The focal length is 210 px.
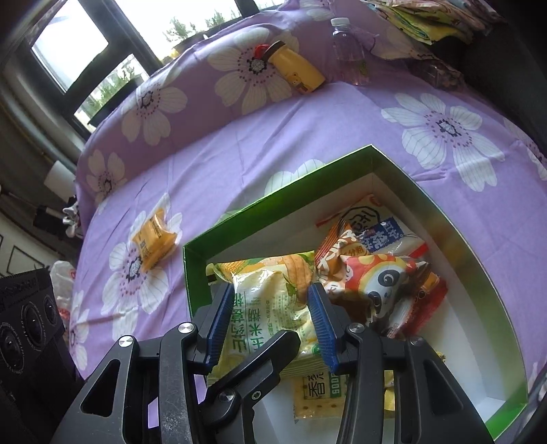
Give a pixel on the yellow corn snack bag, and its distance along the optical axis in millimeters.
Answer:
[269,301], 110 millimeters

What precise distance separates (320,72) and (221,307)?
476 mm

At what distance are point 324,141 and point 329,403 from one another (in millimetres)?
308

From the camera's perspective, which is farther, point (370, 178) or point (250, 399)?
point (370, 178)

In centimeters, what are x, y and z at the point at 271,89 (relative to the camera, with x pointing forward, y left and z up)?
(40.2, 0.0, 33.1)

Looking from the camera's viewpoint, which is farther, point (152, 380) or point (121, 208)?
point (121, 208)

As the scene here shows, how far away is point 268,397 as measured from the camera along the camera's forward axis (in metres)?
0.148

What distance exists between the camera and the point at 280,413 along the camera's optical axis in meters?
0.137

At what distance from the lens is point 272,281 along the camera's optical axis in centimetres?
11.6

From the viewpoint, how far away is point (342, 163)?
0.551ft

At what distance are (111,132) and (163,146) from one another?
7.82 inches

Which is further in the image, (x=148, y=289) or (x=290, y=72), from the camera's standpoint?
(x=290, y=72)

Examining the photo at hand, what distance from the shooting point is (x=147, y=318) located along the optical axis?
246 millimetres

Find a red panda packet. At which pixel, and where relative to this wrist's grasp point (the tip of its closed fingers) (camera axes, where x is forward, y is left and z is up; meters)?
(386, 290), offset (-0.023, -0.065, 0.003)

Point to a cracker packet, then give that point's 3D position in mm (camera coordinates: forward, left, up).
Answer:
(317,392), at (126, -35, -123)

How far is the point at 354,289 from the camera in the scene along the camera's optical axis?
116 millimetres

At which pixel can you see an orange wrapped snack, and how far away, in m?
(154, 239), 0.271 m

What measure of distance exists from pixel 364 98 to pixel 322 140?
135mm

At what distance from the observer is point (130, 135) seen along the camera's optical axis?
438mm

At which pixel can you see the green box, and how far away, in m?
(402, 191), 0.149 m

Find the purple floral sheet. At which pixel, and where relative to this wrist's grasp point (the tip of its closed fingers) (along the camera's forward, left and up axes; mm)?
(307, 119), offset (182, -59, 226)

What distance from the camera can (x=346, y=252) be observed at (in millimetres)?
138

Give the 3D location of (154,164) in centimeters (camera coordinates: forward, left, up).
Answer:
(45.9, 30.1, 17.7)
